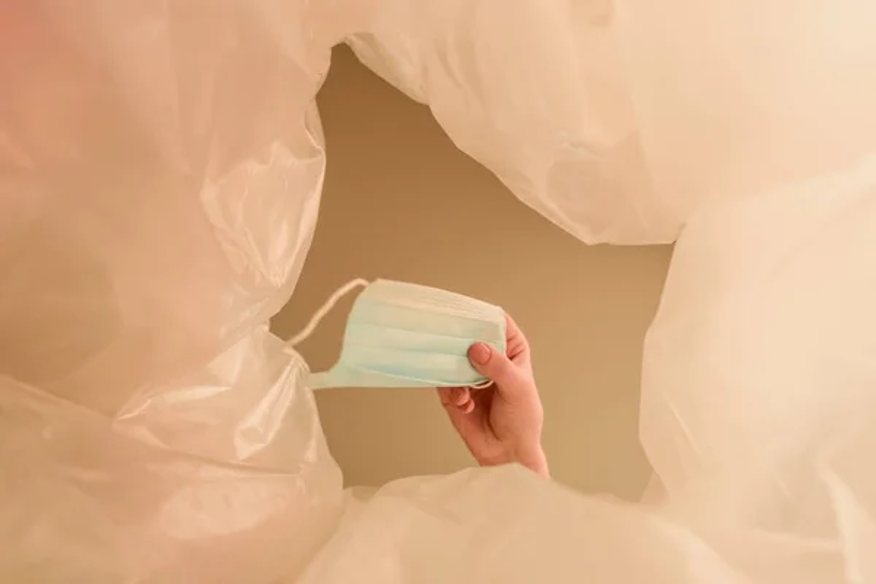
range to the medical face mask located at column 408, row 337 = 1034mm.
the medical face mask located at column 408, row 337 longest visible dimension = 165mm.
